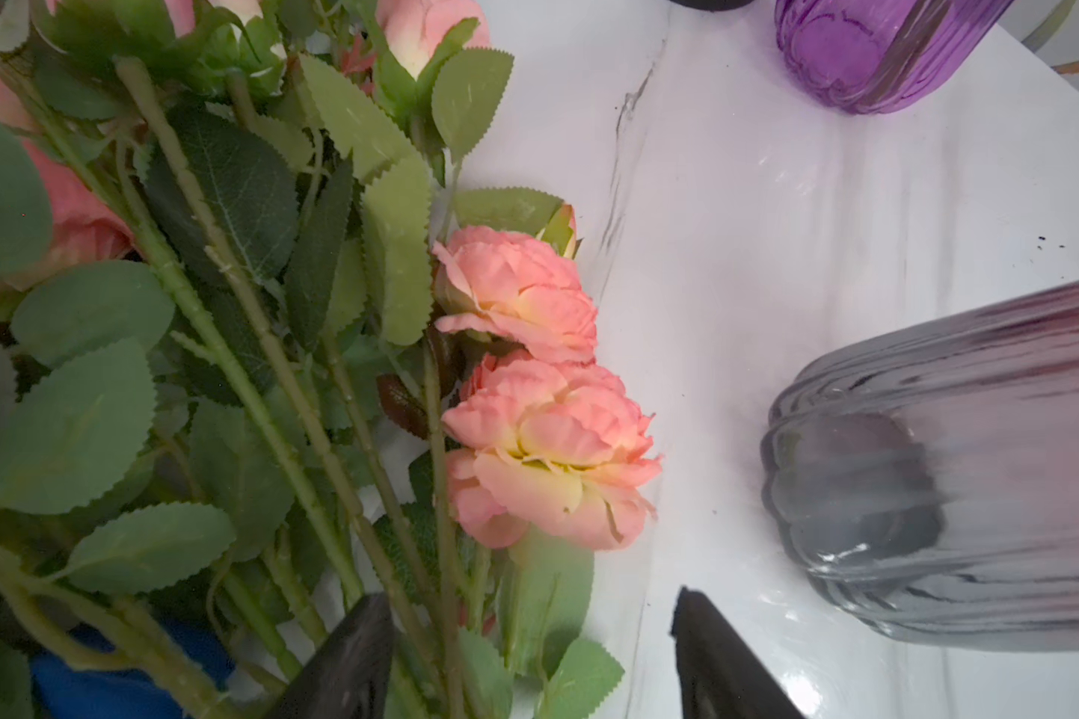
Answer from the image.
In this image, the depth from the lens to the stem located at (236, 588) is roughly 5.7 inches.
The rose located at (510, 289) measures 1.3 inches across.
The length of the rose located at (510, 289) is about 2.0 inches.
